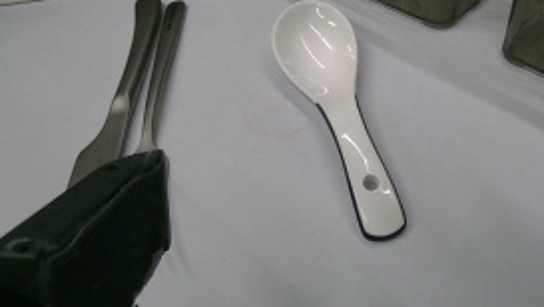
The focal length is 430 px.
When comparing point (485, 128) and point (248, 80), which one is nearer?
point (485, 128)

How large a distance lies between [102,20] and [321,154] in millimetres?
196

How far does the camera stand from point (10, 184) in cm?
21.8

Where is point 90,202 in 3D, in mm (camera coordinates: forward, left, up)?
(73, 28, -8)

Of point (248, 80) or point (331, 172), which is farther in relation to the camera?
point (248, 80)

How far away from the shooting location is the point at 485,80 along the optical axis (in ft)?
0.645

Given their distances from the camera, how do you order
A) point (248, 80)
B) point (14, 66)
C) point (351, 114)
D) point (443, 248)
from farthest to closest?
point (14, 66) > point (248, 80) > point (351, 114) > point (443, 248)

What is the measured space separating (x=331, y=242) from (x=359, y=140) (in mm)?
48

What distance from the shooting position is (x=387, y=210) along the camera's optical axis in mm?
162

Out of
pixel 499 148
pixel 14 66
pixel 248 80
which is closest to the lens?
pixel 499 148

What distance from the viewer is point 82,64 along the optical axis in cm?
27.1

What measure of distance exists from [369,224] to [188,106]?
115 mm

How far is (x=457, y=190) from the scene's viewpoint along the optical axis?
16.4 centimetres

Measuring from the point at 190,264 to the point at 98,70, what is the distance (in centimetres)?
14.8

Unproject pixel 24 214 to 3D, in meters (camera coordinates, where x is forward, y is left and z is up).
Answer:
(0.203, 0.106, -0.026)

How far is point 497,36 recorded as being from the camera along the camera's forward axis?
0.215 m

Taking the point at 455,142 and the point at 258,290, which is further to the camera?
the point at 455,142

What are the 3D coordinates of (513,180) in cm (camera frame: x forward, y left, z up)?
(16.0, -9.5, -1.1)

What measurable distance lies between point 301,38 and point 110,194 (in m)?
0.165

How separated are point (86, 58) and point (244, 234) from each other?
0.554 ft

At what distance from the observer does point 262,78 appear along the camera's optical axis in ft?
0.754

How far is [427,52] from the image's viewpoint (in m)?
0.218

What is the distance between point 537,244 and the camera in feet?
0.470
